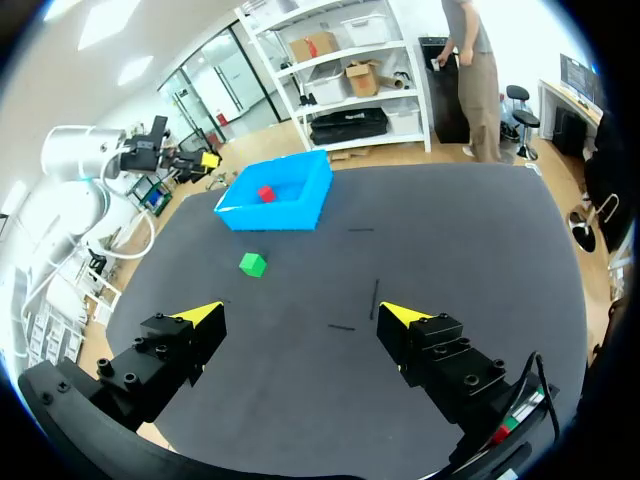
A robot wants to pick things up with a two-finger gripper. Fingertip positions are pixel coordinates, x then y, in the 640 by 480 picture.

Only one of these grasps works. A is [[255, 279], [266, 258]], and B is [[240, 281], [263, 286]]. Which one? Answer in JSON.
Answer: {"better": "A", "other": "misses"}

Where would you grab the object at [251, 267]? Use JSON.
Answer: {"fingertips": [[244, 277], [267, 257]]}

